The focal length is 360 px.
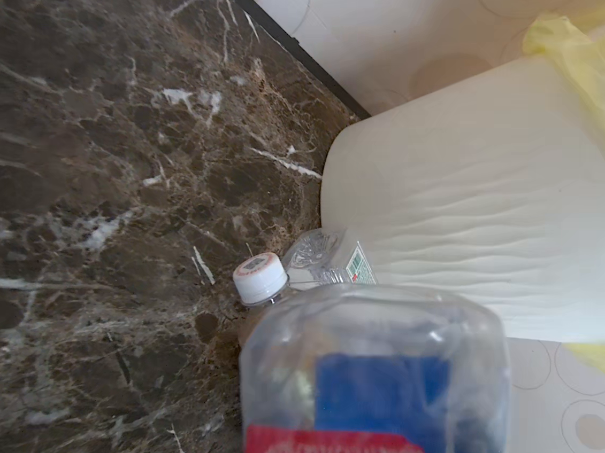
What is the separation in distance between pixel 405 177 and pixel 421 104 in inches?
2.87

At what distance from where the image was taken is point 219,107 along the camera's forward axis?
0.873ft

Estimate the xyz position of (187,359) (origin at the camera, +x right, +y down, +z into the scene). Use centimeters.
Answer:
(-6.4, 7.3, 22.9)

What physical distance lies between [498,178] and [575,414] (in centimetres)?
65.2

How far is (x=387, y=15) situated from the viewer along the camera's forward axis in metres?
0.340

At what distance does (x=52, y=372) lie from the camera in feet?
0.596

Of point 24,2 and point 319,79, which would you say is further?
point 319,79

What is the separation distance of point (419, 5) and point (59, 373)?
14.30 inches

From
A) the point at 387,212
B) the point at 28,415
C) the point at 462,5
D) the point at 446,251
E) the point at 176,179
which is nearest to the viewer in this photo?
the point at 28,415

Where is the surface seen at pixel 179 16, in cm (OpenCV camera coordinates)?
(-7.5, -12.7, 25.0)

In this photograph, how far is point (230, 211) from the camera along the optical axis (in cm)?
26.3

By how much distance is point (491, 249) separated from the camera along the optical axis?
9.30 inches

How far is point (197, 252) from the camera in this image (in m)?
0.242

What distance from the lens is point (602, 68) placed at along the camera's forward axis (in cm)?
18.6

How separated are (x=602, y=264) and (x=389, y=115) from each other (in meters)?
0.211

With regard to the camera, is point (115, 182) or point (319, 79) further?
point (319, 79)

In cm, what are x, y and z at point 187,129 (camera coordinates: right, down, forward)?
(-6.9, -5.8, 24.5)

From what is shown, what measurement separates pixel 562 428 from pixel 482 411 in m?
0.801

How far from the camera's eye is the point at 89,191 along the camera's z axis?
0.201 m

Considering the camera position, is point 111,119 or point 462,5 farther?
point 462,5

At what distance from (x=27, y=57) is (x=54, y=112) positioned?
23mm

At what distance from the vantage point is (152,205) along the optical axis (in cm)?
22.3

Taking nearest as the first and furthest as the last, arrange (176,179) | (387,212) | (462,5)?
(176,179) < (387,212) < (462,5)
